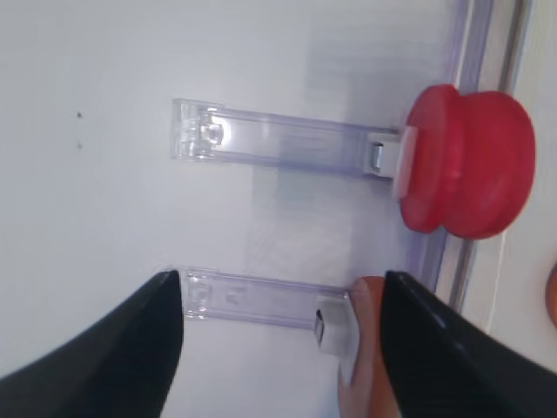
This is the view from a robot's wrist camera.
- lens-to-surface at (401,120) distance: 279 mm.
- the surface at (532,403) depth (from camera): 62 mm.
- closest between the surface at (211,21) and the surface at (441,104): The surface at (441,104).
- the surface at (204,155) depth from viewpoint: 287 mm.
